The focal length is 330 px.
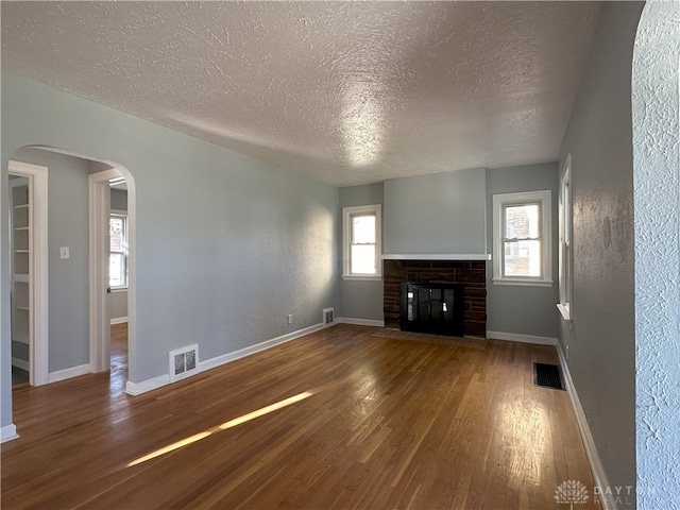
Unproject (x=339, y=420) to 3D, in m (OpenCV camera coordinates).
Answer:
(0.00, 1.25, 2.47)

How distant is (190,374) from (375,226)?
3.74m

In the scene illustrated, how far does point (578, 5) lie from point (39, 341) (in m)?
4.80

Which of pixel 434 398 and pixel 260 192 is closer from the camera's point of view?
pixel 434 398

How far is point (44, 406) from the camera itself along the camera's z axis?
2701mm

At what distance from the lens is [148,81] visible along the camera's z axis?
7.68 feet

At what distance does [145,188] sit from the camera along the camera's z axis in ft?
9.97

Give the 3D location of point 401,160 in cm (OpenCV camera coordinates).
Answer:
(83, -127, 441)

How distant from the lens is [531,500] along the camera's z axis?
5.38ft

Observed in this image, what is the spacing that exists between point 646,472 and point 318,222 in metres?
4.79

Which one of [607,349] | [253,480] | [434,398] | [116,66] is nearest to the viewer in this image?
[607,349]

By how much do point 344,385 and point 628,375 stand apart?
2346 mm

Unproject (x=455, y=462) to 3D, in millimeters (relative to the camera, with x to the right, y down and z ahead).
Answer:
(689, 1241, 1952)

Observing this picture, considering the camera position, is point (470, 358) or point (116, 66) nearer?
point (116, 66)

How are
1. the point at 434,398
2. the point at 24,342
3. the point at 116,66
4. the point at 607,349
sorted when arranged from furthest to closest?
1. the point at 24,342
2. the point at 434,398
3. the point at 116,66
4. the point at 607,349

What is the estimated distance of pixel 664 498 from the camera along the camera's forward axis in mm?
1067

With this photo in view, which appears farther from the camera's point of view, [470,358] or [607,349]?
[470,358]

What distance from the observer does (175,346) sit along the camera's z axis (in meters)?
3.30

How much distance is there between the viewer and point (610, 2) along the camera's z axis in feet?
4.90

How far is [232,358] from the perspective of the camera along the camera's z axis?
3889mm

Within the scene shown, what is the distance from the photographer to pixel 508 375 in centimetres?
336

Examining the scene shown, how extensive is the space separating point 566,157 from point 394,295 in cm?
314

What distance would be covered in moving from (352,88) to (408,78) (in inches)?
16.4
